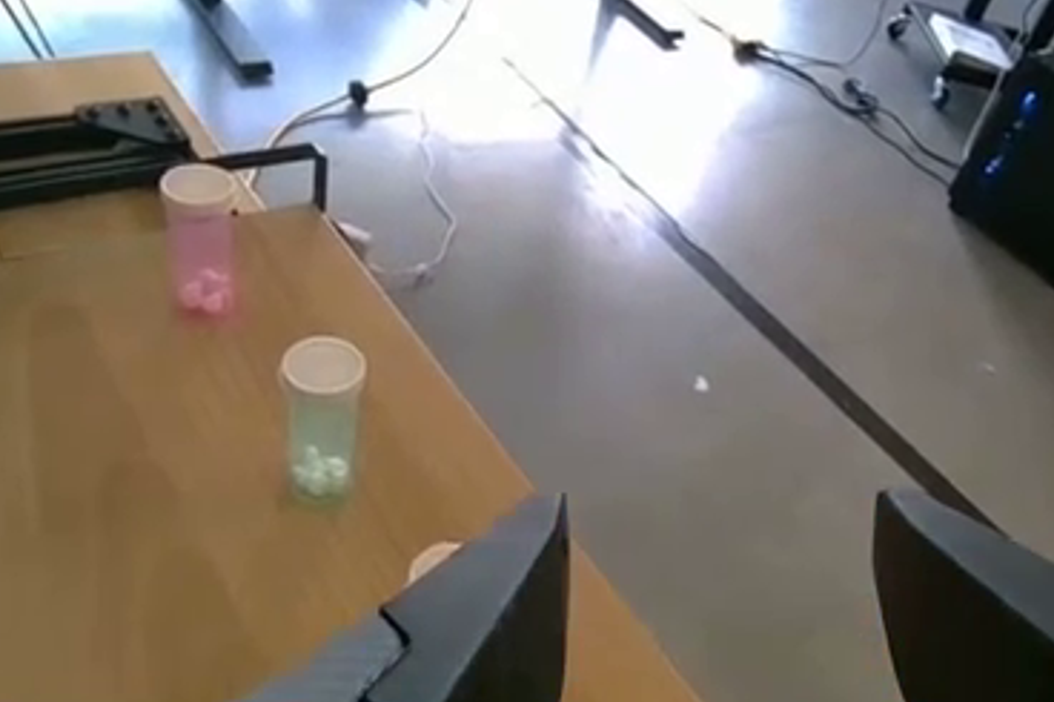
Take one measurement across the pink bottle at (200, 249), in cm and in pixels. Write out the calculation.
Real size ≈ 6.4 cm
Endpoints: (200, 164), (200, 316)
Apparent size = 316 − 164 = 152 px
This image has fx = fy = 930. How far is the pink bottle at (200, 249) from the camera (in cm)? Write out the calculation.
Depth = focal length × real size / apparent size = 930 × 6.4 / 152 = 39.2 cm
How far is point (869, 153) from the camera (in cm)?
287.0
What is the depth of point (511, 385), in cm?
180.0
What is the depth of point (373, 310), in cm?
41.4
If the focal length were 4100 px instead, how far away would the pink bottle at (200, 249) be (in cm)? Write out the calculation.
Depth = focal length × real size / apparent size = 4100 × 6.4 / 152 = 172.6 cm
